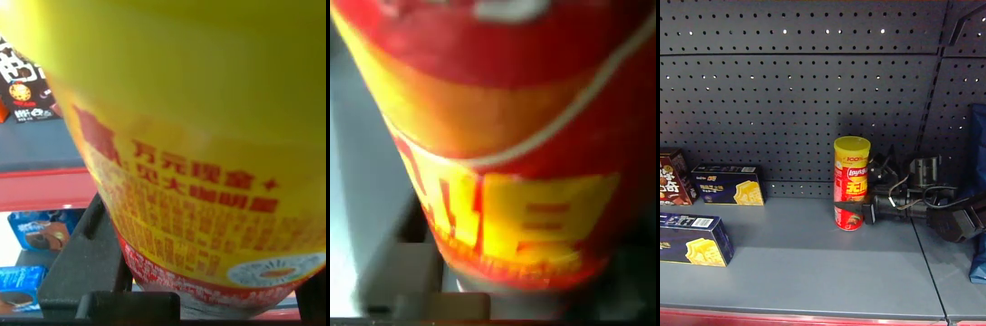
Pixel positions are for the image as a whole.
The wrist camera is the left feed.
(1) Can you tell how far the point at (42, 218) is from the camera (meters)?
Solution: Approximately 0.587 m
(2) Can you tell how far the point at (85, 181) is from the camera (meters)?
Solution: Approximately 0.289 m
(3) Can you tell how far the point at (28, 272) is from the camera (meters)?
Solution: Approximately 0.571 m
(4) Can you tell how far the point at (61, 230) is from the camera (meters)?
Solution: Approximately 0.600 m
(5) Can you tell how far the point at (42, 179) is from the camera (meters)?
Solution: Approximately 0.290 m
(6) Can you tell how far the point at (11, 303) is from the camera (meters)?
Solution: Approximately 0.572 m
